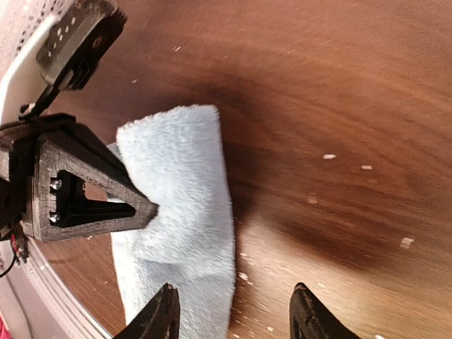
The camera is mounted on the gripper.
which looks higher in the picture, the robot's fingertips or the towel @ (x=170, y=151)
The towel @ (x=170, y=151)

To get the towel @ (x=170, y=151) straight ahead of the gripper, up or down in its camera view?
Up

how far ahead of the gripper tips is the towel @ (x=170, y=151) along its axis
4.6cm

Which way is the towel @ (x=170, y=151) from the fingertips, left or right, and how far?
Left: 3.1cm

